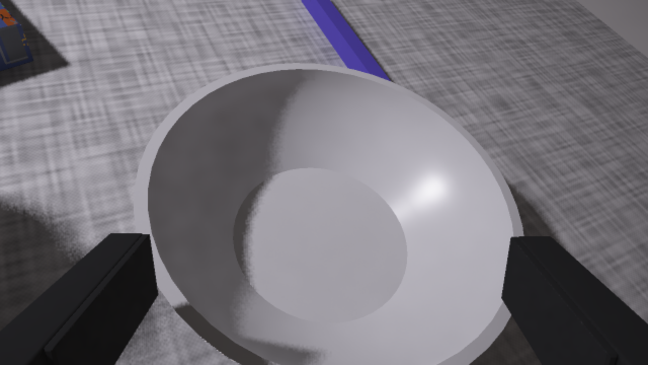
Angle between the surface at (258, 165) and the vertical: 53 degrees
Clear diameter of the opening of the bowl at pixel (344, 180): 132 mm
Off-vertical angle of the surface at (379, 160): 50 degrees
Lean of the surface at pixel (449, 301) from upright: 44 degrees
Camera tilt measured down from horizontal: 50 degrees
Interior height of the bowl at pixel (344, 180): 34 mm
